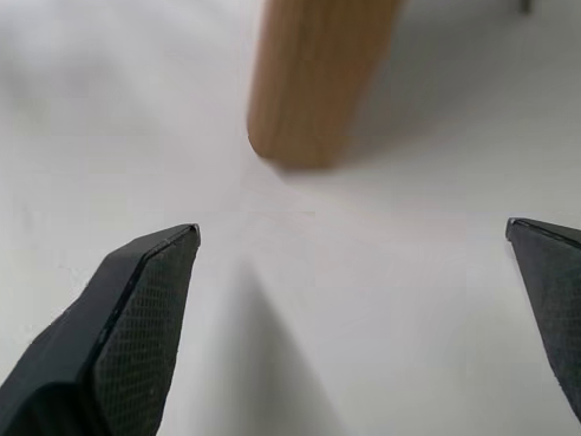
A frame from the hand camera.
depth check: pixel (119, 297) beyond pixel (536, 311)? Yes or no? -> no
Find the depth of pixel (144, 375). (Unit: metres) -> 0.071 meters
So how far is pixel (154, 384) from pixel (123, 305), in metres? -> 0.016 meters
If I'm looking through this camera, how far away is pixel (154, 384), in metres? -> 0.075 meters
